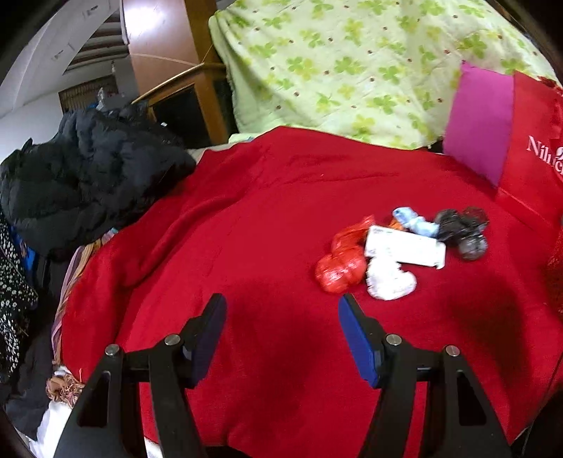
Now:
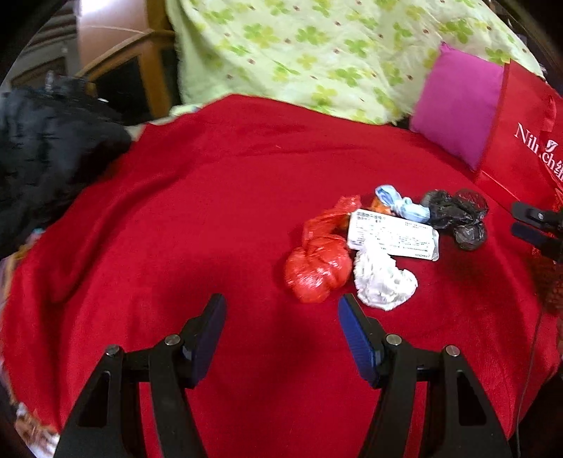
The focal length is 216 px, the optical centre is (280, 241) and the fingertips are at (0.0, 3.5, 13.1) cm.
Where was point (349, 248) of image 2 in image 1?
[365, 255]
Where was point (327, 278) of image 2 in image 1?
[345, 274]
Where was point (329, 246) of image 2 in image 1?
[348, 251]
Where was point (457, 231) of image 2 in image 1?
[460, 243]
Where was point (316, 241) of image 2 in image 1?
[340, 248]
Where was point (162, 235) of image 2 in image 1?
[221, 243]
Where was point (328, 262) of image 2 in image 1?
[346, 263]
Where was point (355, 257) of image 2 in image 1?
[369, 262]
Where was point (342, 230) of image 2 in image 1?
[363, 242]
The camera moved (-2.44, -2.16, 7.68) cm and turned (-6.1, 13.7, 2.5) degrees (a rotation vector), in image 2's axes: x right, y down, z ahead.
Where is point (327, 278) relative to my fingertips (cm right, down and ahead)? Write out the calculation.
In image 1: (345, 274)
Lens distortion: small
With the camera's turn undone = (345, 274) rotated by (6.1, -13.7, -2.5) degrees = (292, 248)
Parallax in x = 292 − 327 = -35 px
Pixels from centre = 292 − 280 = 12 px
Depth = (focal length × move right − pixels from centre × move ahead) / parallax = (216 × (-2.44) − 12 × 7.68) / (-35) = (-527.04 − 92.16) / (-35) = -619.2 / (-35) = 17.7 cm
Right of the camera ≈ 4.0 cm
Down from the camera ≈ 3.1 cm
From the fingertips = (right, down, depth) − fingertips = (4.0, 3.1, 17.7) − (0.0, 3.5, 13.1) = (4.0, -0.4, 4.6) cm
Between the fingers? no
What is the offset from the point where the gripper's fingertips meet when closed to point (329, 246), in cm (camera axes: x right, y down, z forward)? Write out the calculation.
In image 1: (348, 251)
Lens distortion: too large to triangulate
Depth by eye ≈ 19.1 cm
Right of the camera = (x − centre x) × depth / focal length = (329 − 280) × 19.1 / 216 = 4.3 cm
Down from the camera = (y − centre y) × depth / focal length = (246 − 241) × 19.1 / 216 = 0.4 cm
From the fingertips = (right, down, depth) − fingertips = (4.3, 0.4, 19.1) − (0.0, 3.5, 13.1) = (4.3, -3.1, 6.0) cm
Between the fingers? no
